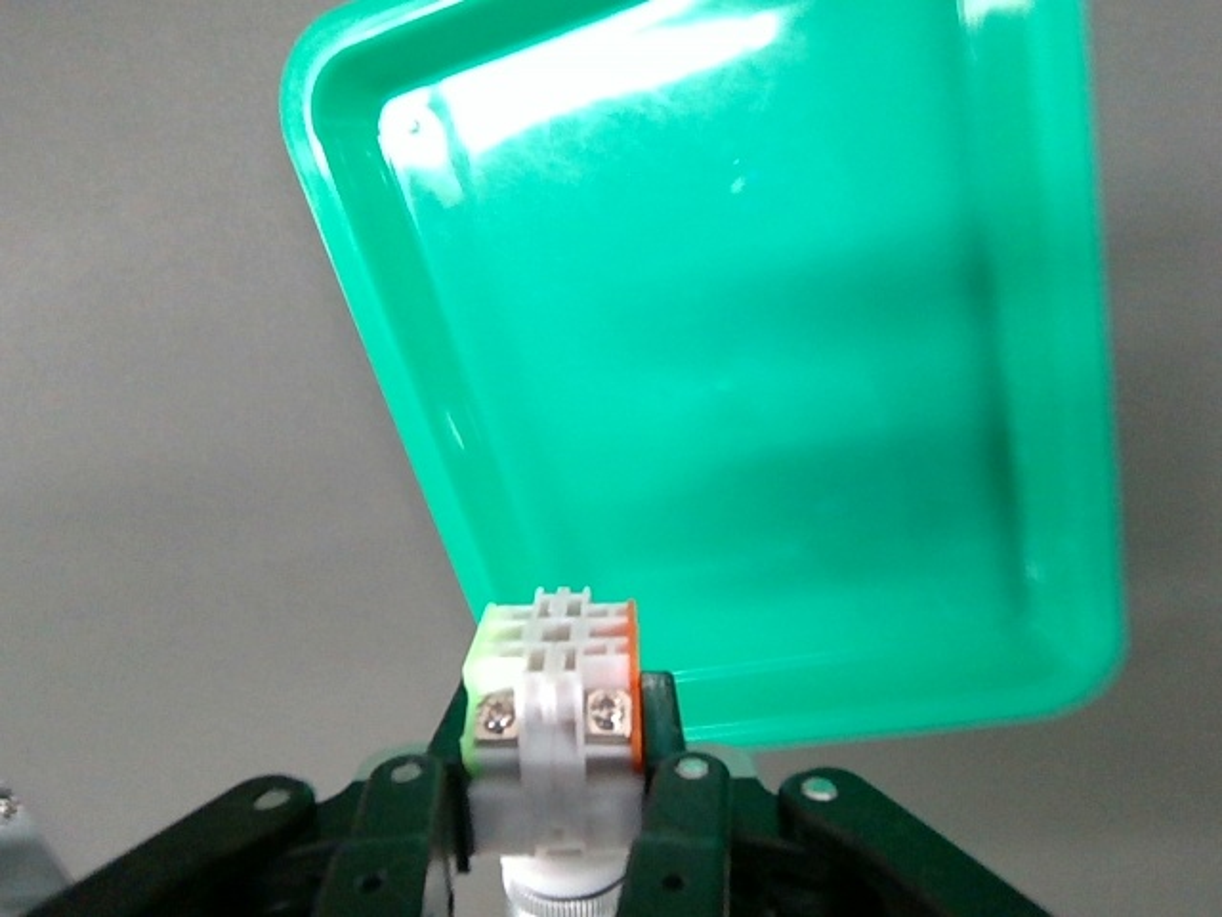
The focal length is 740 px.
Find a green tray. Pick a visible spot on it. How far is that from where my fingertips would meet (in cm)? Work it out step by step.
Where the fingertips would meet: at (570, 746), depth: about 16.4 cm
Green tray: at (722, 287), depth: about 28.9 cm
Ahead = object depth - fingertip depth = 28.9 - 16.4 = 12.5 cm
Right of the fingertips: about 5.2 cm
Down from the fingertips: about -13.2 cm
Distance = sqrt(ahead^2 + right^2 + down^2) = sqrt(12.5^2 + 5.2^2 + (-13.2)^2) = 18.9 cm
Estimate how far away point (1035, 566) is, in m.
0.305
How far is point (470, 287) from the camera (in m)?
0.306
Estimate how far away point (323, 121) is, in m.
0.269
